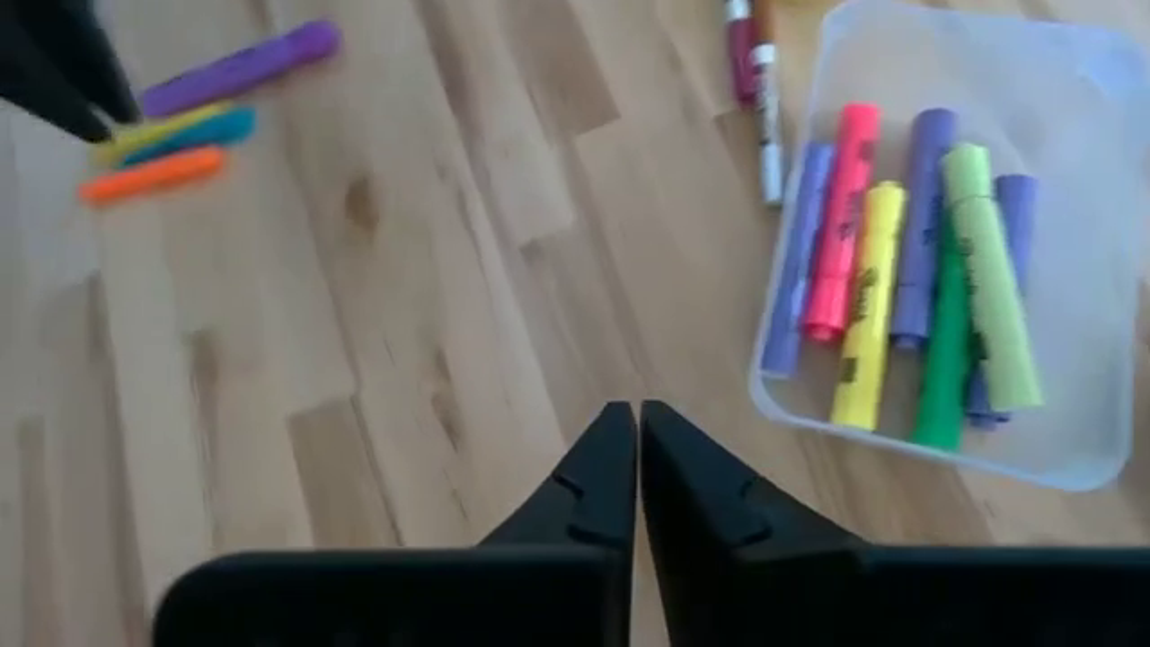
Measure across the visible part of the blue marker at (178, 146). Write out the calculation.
True size ≈ 8.0 cm
Edges: (129, 166), (254, 118)
Apparent size = √((254 - 129)² + (166 - 118)²) = 134 px
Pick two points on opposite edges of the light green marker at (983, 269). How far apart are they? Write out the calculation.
True size ≈ 11.7 cm
Edges: (956, 148), (1014, 408)
Apparent size = √((1014 - 956)² + (408 - 148)²) = 266 px
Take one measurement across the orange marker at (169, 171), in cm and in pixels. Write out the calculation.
True size ≈ 8.9 cm
Edges: (83, 197), (224, 155)
Apparent size = √((224 - 83)² + (197 - 155)²) = 147 px
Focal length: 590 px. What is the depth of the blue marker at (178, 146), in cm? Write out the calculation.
Depth = focal length · true size / apparent size = 590 · 8.0 / 134 = 35.2 cm
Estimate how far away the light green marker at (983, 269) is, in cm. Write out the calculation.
Depth = focal length · true size / apparent size = 590 · 11.7 / 266 = 26.0 cm
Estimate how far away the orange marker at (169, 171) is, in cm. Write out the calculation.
Depth = focal length · true size / apparent size = 590 · 8.9 / 147 = 35.7 cm
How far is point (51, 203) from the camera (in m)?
0.343
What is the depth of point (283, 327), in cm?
30.8
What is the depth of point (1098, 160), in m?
0.283
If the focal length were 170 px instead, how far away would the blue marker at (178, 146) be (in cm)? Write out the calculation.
Depth = focal length · true size / apparent size = 170 · 8.0 / 134 = 10.1 cm
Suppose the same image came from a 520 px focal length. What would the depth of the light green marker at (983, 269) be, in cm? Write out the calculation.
Depth = focal length · true size / apparent size = 520 · 11.7 / 266 = 22.9 cm
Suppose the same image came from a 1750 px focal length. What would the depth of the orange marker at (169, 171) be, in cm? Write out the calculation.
Depth = focal length · true size / apparent size = 1750 · 8.9 / 147 = 106.0 cm
